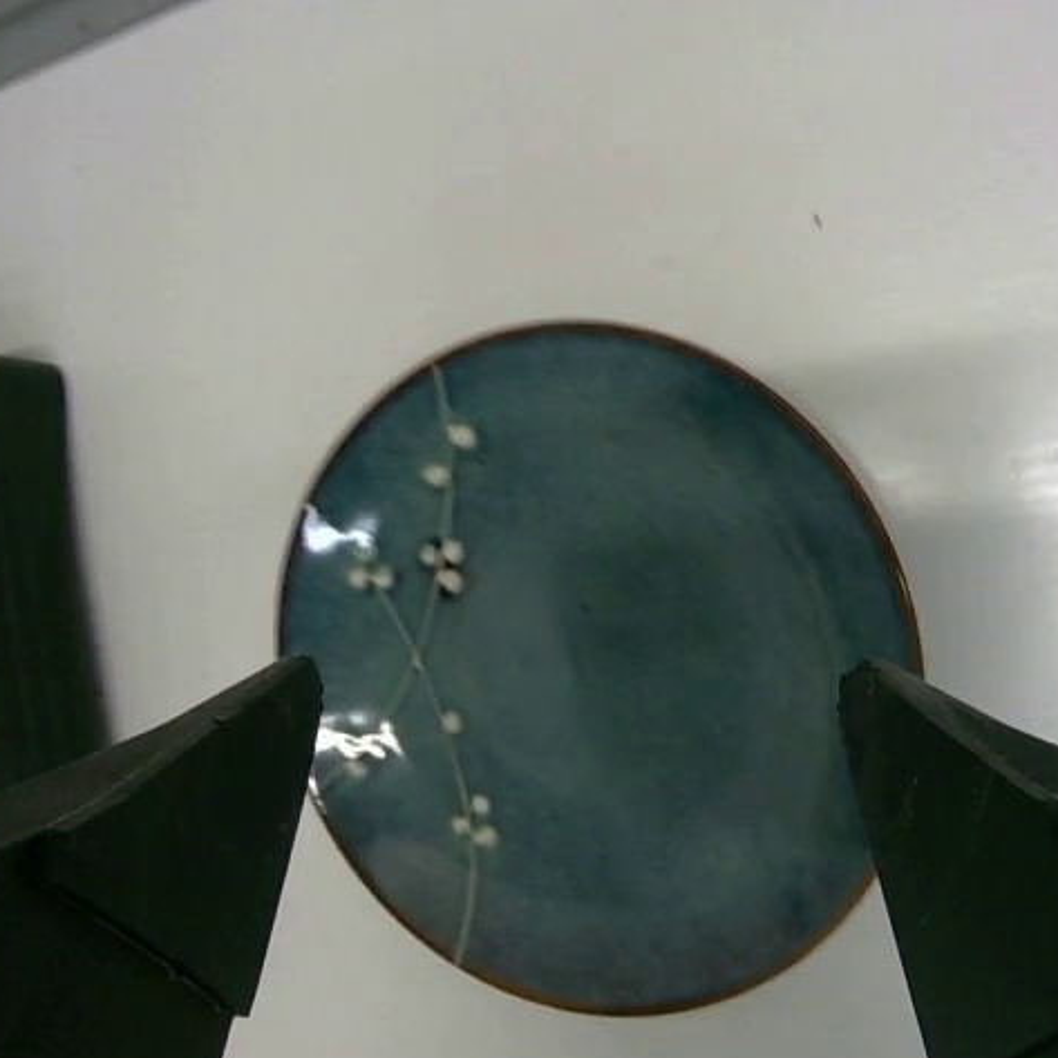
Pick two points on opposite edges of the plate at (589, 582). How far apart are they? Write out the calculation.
Real size ≈ 20.9 cm
Edges: (516, 993), (665, 338)
Apparent size = √((665 − 516)² + (993 − 338)²) = 672 px
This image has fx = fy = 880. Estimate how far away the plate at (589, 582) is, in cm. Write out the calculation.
Depth = focal length × real size ÷ apparent size = 880 × 20.9 ÷ 672 = 27.4 cm
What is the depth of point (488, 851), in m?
0.295
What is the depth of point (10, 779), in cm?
34.1
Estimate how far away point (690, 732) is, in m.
0.269
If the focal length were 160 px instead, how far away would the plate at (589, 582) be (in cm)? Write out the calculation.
Depth = focal length × real size ÷ apparent size = 160 × 20.9 ÷ 672 = 5.0 cm
